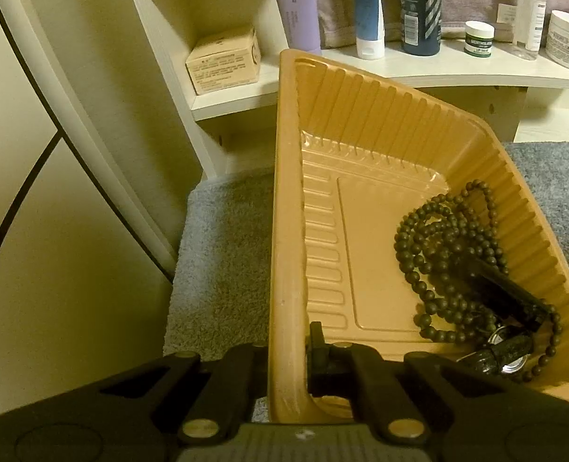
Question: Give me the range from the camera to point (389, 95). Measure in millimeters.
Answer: Somewhere near 271 mm.

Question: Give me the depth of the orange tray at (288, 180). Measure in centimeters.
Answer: Around 16.1 cm.

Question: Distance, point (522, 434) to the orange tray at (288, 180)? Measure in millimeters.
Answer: It's about 137 mm.

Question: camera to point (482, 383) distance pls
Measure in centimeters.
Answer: Point (482, 383) sits about 6.8 cm away.

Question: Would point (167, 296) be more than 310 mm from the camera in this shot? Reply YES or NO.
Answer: YES

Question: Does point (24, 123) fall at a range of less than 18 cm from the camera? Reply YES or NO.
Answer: NO

